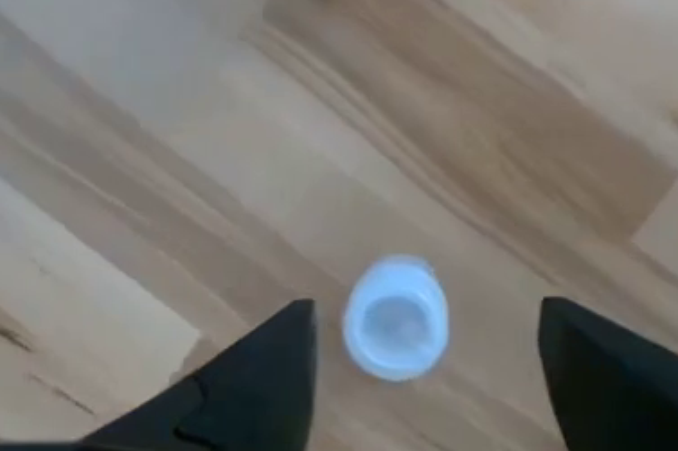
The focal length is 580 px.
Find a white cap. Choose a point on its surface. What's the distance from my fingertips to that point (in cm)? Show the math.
Where the fingertips would meet: pixel (439, 321), depth: about 10.9 cm
White cap: pixel (396, 327), depth: about 23.1 cm
Ahead = object depth - fingertip depth = 23.1 - 10.9 = 12.2 cm
Right of the fingertips: about -0.5 cm
Down from the fingertips: about 2.3 cm
Straight-line distance = sqrt(ahead^2 + right^2 + down^2) = sqrt(12.2^2 + (-0.5)^2 + 2.3^2) = 12.4 cm
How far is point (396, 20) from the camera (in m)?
0.231
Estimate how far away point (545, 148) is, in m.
0.230
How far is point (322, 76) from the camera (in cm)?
23.3
